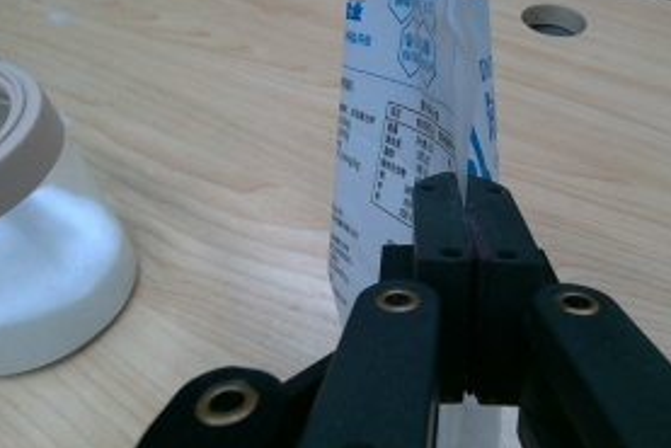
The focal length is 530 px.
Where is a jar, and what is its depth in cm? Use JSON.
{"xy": [15, 250], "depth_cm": 16.7}
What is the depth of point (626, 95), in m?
0.337
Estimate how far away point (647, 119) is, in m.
0.321
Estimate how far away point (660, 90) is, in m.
0.340
